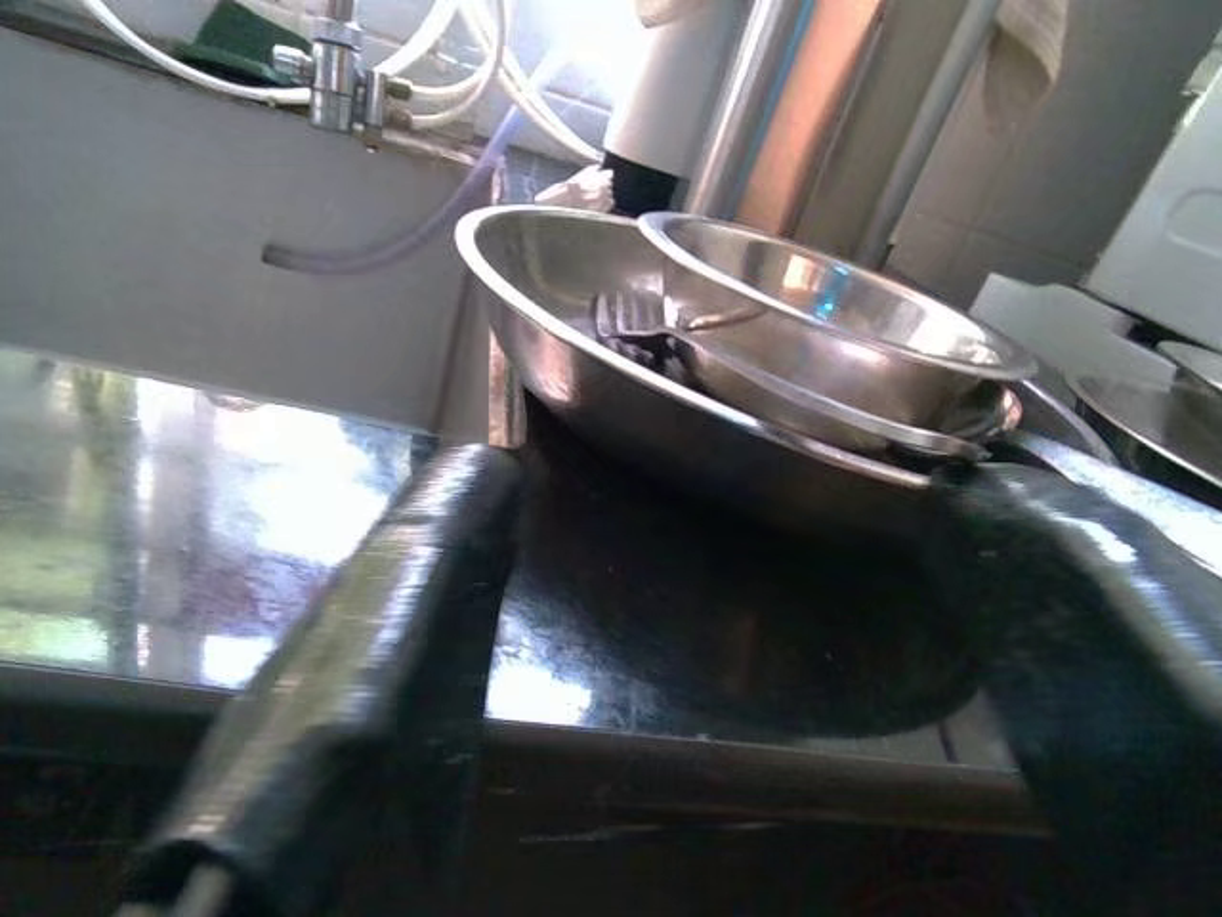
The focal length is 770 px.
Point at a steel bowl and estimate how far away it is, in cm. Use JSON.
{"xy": [902, 377], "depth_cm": 18.8}
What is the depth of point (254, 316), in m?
0.57
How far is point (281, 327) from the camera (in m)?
0.57
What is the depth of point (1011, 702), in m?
0.08
